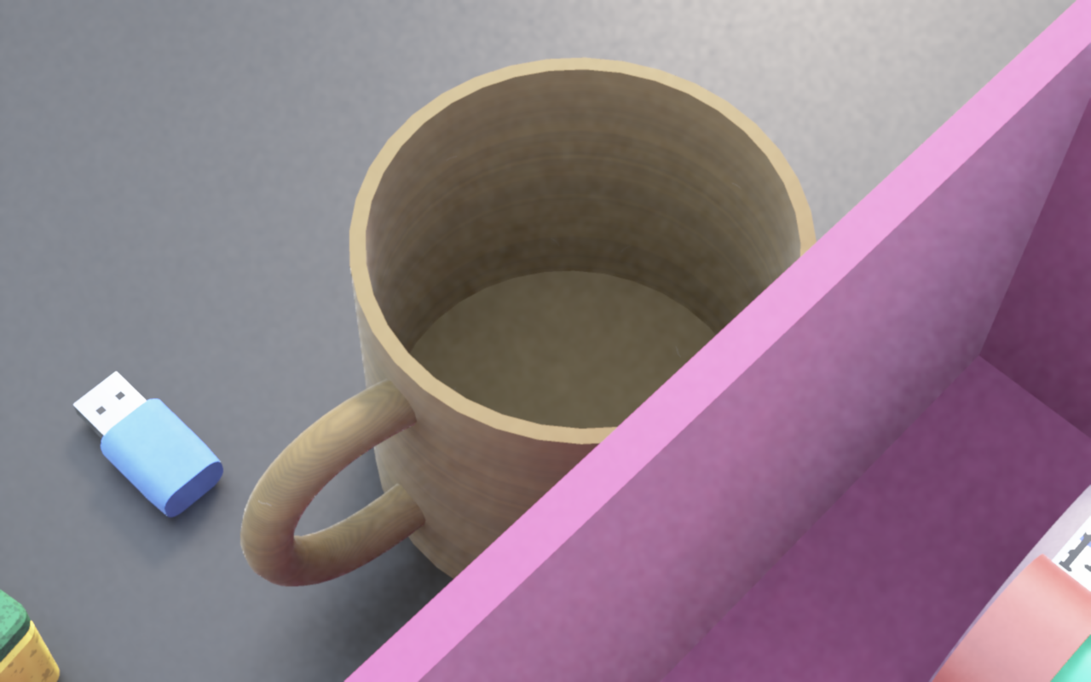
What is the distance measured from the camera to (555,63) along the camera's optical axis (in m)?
0.36

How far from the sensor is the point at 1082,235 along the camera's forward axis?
0.36m

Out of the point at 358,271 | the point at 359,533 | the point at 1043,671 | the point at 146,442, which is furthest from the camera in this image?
the point at 146,442

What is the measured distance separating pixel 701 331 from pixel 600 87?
7.3 cm

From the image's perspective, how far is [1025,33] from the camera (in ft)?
1.52

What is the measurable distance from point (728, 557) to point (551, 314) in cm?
9.0

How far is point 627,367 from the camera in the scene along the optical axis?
40.6cm

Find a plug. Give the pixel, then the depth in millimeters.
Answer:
(149, 445), 386 millimeters

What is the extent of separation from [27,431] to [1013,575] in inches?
8.47

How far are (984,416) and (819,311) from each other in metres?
0.13

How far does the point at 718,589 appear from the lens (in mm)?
354

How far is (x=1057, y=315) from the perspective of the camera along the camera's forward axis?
0.38 m

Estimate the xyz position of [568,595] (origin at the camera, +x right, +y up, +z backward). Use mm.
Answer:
(4, -39, -275)

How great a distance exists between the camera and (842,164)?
44.2cm

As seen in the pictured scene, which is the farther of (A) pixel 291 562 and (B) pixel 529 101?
(B) pixel 529 101

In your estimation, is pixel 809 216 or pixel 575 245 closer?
pixel 809 216

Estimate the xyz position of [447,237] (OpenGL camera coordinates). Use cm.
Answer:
(-2.1, 2.2, -38.8)

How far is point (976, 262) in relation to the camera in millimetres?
346
